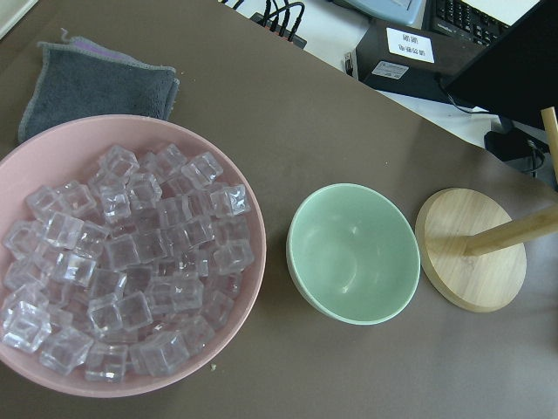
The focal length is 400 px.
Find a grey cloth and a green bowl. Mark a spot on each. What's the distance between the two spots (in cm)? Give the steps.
Grey cloth: pixel (88, 78), depth ≈ 40.4 cm
Green bowl: pixel (353, 259), depth ≈ 41.9 cm
Difference in the image plane ≈ 32.5 cm
Depth difference = 41.9 - 40.4 = 1.5 cm
Total distance = sqrt(difference in the image plane^2 + depth difference^2) = sqrt(32.5^2 + 1.5^2) = 32.5 cm
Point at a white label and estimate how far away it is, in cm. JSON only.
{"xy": [405, 44], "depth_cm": 62.8}
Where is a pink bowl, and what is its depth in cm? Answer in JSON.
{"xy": [55, 157], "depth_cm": 30.6}
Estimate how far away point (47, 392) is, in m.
0.314
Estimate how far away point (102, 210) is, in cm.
32.8
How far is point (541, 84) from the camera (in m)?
0.484
